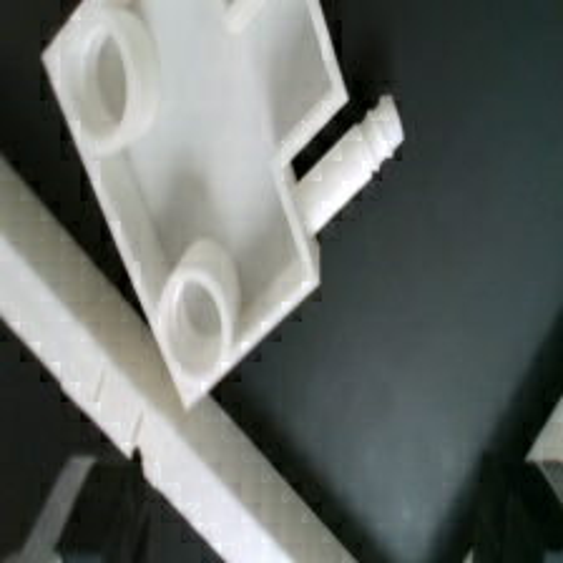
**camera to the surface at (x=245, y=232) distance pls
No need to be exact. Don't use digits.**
Eight inches

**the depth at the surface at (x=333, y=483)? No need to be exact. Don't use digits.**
Nine inches

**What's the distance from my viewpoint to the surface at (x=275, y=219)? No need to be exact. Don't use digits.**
Eight inches

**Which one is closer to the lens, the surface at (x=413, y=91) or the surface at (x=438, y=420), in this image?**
The surface at (x=413, y=91)

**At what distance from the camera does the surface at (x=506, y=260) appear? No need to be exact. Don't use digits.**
Seven inches

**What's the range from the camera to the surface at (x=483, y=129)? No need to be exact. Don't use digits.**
Seven inches

